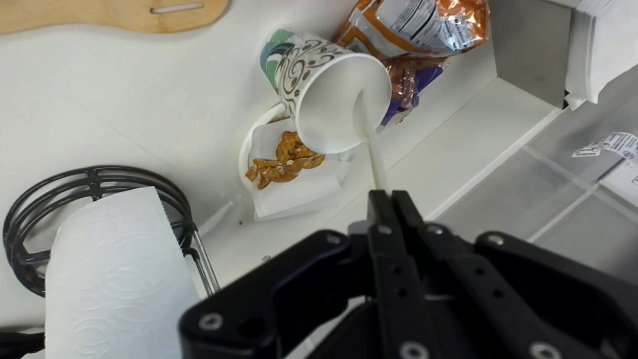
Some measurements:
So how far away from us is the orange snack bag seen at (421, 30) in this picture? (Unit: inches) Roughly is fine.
13 inches.
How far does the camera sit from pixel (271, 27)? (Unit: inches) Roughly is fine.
13 inches.
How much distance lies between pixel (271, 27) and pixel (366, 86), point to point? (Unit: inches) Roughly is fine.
4 inches.
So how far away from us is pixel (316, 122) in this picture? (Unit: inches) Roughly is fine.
12 inches.
